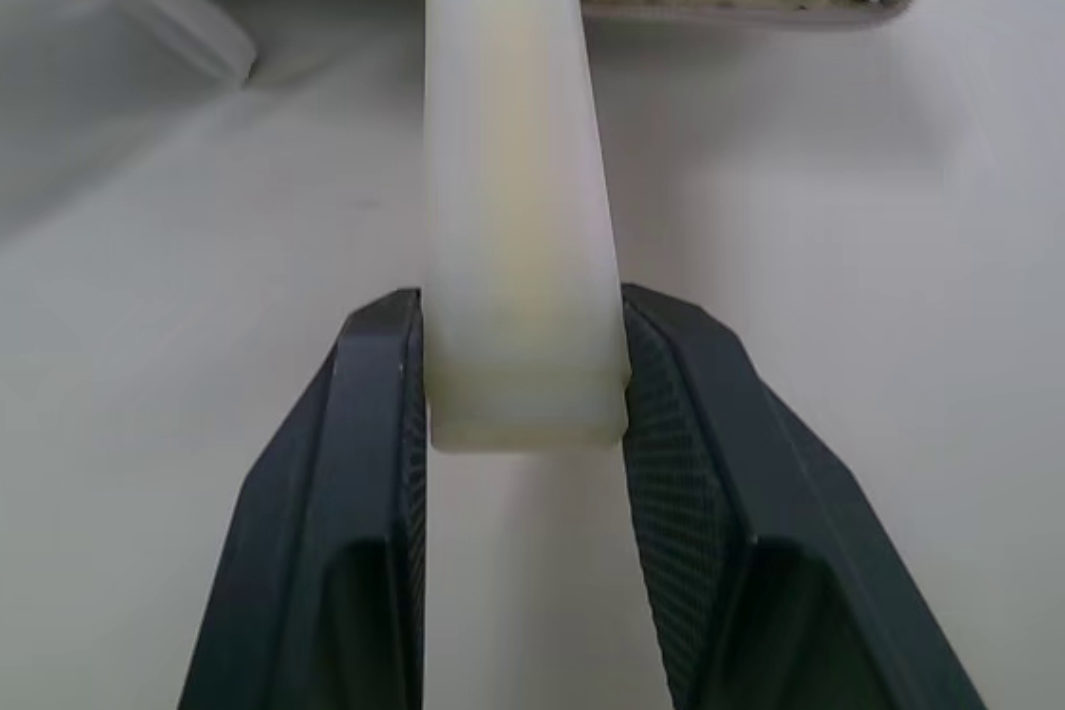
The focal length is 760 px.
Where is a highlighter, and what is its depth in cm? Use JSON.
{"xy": [517, 221], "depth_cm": 9.0}
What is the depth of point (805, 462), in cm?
6.2
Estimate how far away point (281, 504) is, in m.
0.062
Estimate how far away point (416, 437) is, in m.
0.070
